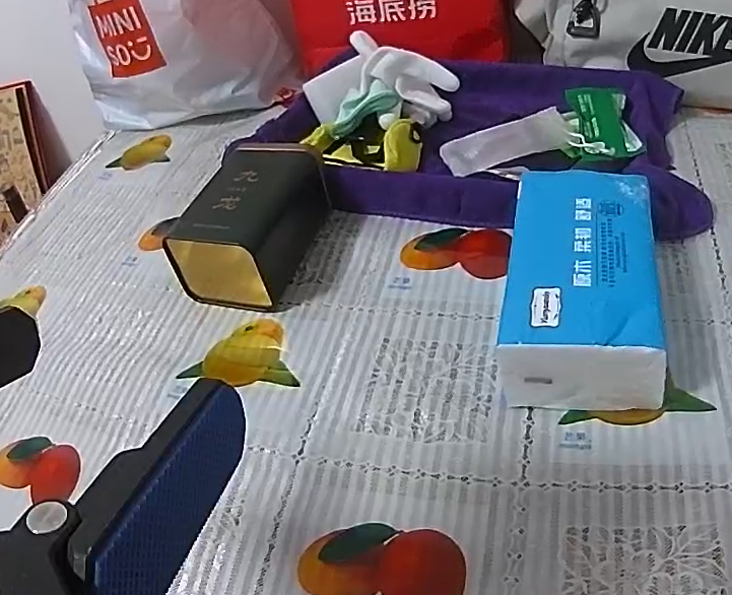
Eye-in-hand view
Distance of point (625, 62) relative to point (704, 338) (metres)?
Around 0.318 m

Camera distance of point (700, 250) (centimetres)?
Around 39.6 cm

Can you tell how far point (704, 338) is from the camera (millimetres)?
Around 346 mm

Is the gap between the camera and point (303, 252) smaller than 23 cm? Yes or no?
No

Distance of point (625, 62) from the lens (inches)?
Around 20.9 in

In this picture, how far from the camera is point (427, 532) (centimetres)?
Around 30.3 cm

